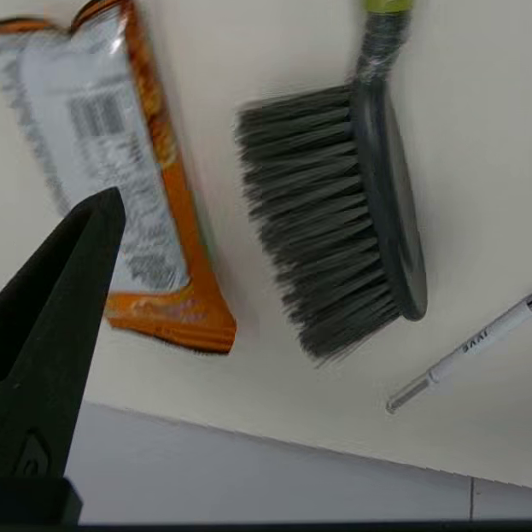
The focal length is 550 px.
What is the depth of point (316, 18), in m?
0.26
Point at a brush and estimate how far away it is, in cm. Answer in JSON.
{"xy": [318, 137], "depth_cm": 25.2}
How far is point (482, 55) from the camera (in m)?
0.24
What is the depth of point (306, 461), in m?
0.42
